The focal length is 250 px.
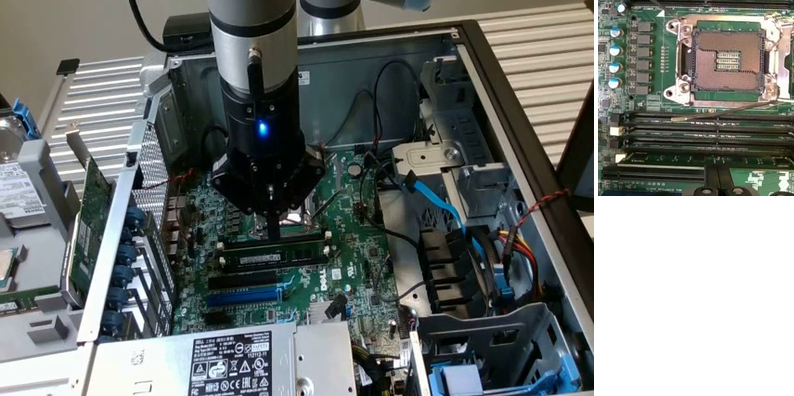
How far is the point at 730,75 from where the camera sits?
0.20 metres

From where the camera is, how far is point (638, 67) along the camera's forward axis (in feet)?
0.67

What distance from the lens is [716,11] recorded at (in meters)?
0.20

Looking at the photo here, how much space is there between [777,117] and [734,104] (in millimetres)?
36

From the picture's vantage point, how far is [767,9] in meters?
0.20

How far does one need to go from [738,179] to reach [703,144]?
4.2 cm

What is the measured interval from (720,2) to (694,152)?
125 millimetres

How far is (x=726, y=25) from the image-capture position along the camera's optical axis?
20.3 centimetres

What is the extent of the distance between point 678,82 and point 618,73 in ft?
0.17

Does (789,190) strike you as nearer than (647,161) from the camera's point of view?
No

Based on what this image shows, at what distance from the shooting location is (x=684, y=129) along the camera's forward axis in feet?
0.68

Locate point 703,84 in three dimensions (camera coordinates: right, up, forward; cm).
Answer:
(0.6, 1.2, 20.6)

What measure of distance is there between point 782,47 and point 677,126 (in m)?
0.11

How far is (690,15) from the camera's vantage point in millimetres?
203

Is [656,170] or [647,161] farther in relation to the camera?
[656,170]

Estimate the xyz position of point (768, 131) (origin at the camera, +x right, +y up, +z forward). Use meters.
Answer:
(0.059, -0.027, 0.205)

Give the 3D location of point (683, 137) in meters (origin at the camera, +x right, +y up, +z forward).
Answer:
(-0.010, -0.033, 0.210)

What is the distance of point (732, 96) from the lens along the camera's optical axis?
0.21 metres

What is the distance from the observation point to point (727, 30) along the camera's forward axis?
20.3 centimetres

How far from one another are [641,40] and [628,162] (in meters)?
0.09
